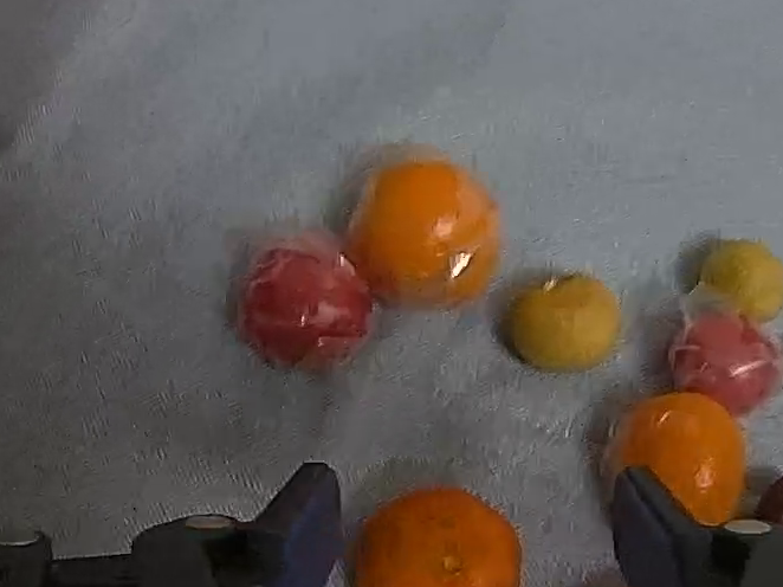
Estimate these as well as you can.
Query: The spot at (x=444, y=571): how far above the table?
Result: It's 2.7 centimeters up.
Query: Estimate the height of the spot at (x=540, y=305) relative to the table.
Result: It's 1.7 centimeters up.
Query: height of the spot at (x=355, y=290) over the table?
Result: It's 2.1 centimeters up.
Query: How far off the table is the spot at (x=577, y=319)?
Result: Its height is 1.8 centimeters.
